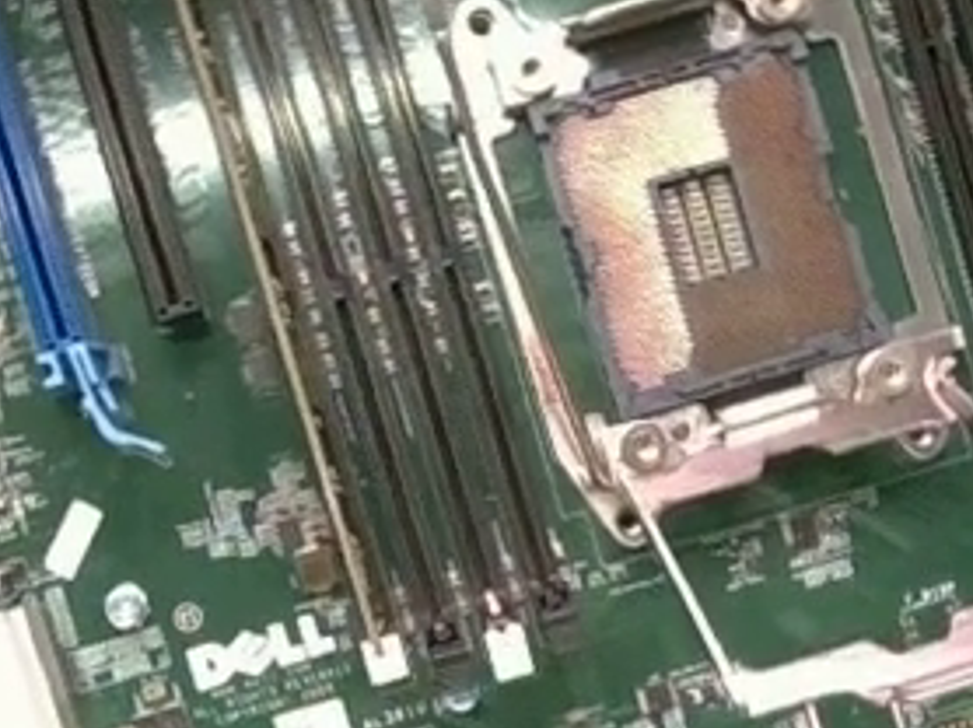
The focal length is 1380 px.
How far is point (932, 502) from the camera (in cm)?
25.4
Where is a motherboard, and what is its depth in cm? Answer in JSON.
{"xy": [407, 323], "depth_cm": 24.8}
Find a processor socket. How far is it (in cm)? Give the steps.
Location: (719, 260)
Opposite edges: (664, 72), (756, 388)
Apparent span = √((756 − 664)² + (388 − 72)²) = 329 px
Actual span ≈ 5.9 cm
Distance from the camera = focal length × actual span ÷ apparent span = 1380 × 5.9 ÷ 329 = 24.7 cm
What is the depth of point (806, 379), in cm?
25.1
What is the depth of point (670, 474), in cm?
24.2
